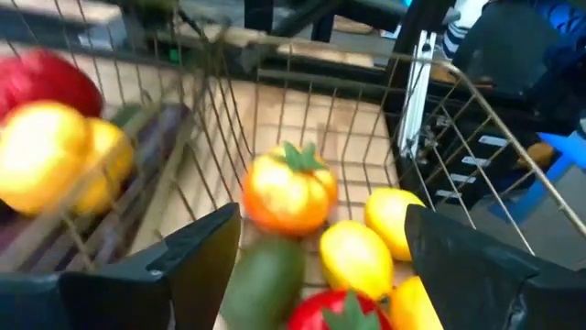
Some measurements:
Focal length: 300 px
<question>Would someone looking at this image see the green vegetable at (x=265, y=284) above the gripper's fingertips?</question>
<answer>no</answer>
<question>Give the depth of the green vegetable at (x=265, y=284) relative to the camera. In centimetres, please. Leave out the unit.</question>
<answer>19.2</answer>
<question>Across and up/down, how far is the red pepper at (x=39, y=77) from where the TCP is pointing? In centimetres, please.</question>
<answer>left: 22.5; up: 4.3</answer>
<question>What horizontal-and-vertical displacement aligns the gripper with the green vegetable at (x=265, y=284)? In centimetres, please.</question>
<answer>left: 3.0; down: 8.1</answer>
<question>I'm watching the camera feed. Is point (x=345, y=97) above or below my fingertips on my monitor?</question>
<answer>above</answer>
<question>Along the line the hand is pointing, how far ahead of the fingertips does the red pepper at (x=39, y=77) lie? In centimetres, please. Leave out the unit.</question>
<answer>15.9</answer>
